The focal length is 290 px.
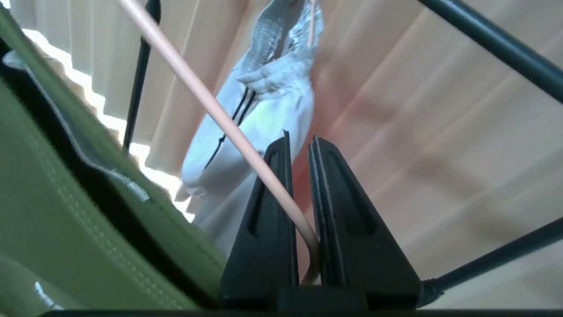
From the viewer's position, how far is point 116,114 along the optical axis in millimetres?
1089

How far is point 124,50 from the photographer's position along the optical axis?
33.83 inches

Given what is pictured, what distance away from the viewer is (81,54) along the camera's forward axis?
0.992 meters

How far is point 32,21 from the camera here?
1.061m
